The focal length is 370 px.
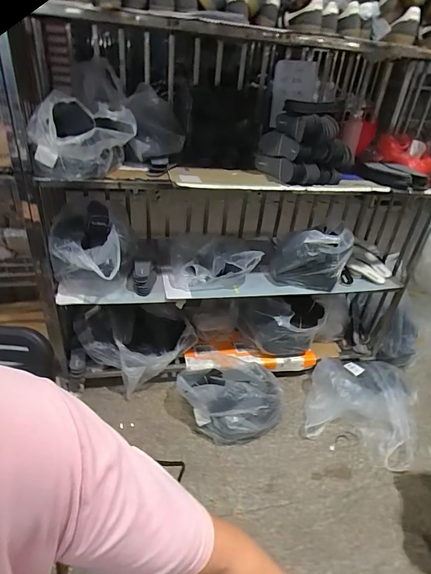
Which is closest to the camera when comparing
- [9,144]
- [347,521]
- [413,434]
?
[9,144]

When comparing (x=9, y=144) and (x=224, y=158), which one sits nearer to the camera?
(x=9, y=144)

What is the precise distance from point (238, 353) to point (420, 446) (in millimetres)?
858

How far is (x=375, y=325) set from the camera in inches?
74.19

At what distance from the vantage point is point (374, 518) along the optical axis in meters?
1.331

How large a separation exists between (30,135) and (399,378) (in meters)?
1.860

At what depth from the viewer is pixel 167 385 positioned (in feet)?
5.586

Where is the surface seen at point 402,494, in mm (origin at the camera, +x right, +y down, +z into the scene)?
(717, 793, 1412)

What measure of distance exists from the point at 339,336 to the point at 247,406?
692 mm

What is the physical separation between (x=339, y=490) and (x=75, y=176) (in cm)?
144.4

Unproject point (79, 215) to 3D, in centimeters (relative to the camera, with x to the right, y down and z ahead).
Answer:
(-51.9, -27.2, 140.7)

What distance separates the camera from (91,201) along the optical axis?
1450 millimetres

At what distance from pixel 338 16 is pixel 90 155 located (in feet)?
3.014

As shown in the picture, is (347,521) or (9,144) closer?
(9,144)

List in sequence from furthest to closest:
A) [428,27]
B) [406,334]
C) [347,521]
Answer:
[406,334] > [347,521] > [428,27]

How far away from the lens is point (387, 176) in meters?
1.344

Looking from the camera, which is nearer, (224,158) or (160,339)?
(224,158)

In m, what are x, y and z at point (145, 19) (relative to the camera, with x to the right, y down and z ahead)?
(-0.182, -0.698, 0.963)

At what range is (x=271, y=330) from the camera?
1662mm

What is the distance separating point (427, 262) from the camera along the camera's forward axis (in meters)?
1.505

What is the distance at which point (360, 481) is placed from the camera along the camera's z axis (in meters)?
1.436

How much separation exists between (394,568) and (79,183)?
1.594 meters

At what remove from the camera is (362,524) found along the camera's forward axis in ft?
4.285
